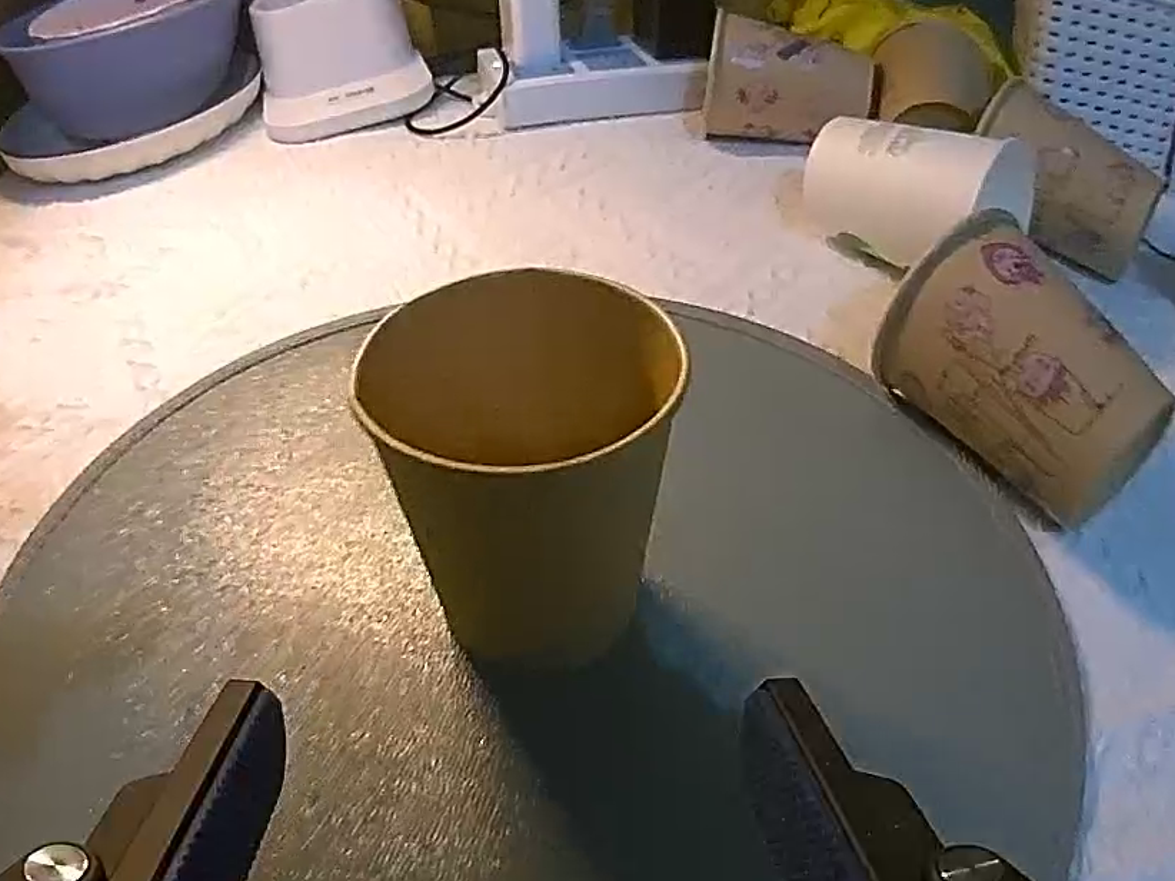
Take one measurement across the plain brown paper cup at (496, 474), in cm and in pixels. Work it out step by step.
Actual size ≈ 9.0 cm
Opposite edges: (458, 640), (544, 268)
Size in pixels = √((544 - 458)² + (640 - 268)²) = 382 px
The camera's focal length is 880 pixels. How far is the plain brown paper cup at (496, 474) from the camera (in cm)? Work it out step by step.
Distance = focal length · actual size / size in pixels = 880 · 9.0 / 382 = 20.7 cm
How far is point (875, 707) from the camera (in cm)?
19.5
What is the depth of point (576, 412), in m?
0.214
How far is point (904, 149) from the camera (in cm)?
29.8
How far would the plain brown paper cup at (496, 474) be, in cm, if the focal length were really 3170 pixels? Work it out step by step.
Distance = focal length · actual size / size in pixels = 3170 · 9.0 / 382 = 74.7 cm
